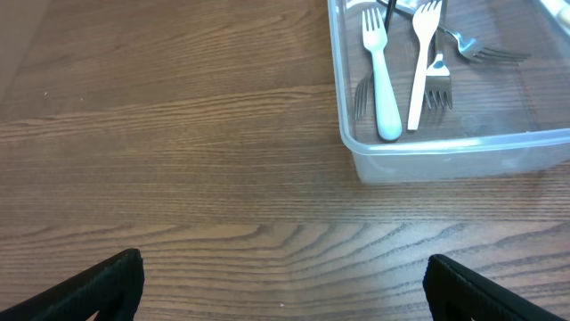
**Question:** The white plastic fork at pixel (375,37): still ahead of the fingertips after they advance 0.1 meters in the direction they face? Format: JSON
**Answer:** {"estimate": true}

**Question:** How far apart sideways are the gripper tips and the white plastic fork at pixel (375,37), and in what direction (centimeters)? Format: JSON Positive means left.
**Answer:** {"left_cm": -10.2}

